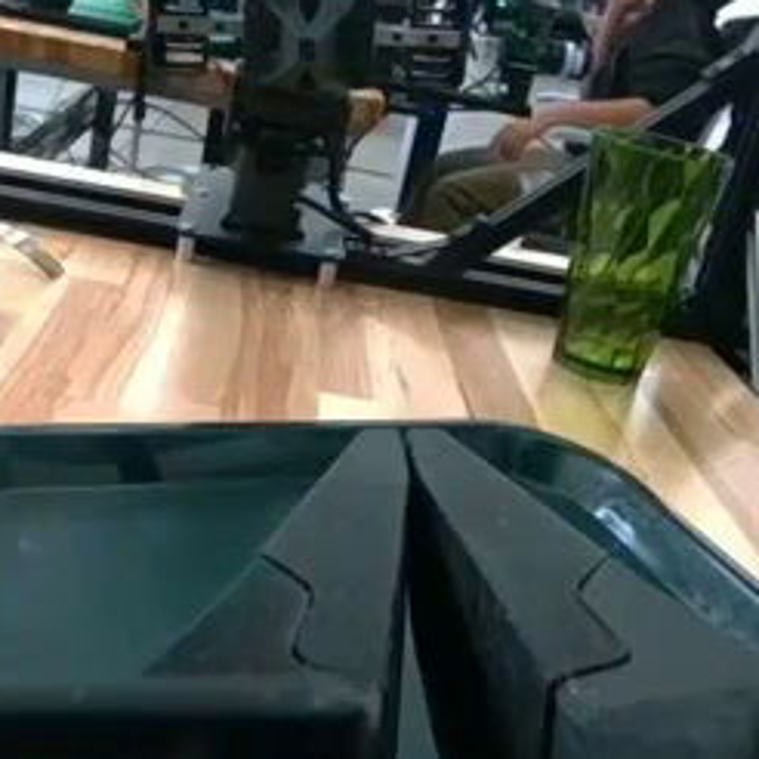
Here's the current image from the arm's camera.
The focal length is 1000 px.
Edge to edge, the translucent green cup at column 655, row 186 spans 0.071 meters.
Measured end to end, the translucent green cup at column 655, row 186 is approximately 0.162 meters.
